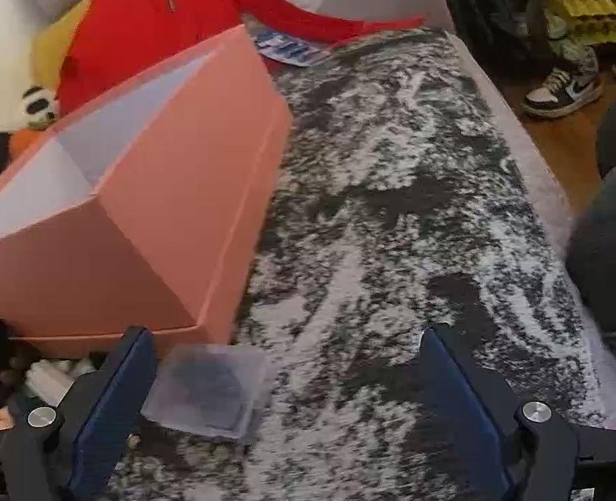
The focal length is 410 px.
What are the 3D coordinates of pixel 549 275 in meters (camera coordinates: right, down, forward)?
(0.139, 0.016, 0.209)

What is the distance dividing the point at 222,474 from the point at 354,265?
0.496 feet

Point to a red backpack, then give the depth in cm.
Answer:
(177, 2), 57.7 cm

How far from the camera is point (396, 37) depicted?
594 millimetres

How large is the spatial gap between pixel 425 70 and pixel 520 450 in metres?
0.481

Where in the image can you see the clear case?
[210,391]

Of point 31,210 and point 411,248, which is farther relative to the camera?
point 31,210

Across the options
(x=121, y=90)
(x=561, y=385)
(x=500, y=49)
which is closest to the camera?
(x=561, y=385)

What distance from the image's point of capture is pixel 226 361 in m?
0.221

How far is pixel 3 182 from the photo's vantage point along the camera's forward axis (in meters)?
0.410

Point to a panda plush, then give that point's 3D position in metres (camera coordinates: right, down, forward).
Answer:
(36, 106), at (-0.530, -0.275, 0.643)

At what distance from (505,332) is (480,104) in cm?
27.1

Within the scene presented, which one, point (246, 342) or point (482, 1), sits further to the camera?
point (482, 1)

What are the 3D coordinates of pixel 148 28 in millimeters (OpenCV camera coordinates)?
(-258, -359, 565)

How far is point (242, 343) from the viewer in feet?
0.834

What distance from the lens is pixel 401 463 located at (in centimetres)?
16.5

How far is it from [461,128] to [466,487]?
0.294 meters

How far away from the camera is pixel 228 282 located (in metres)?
0.273

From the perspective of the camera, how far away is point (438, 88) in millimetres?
415

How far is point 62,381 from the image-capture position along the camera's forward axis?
25.7 centimetres
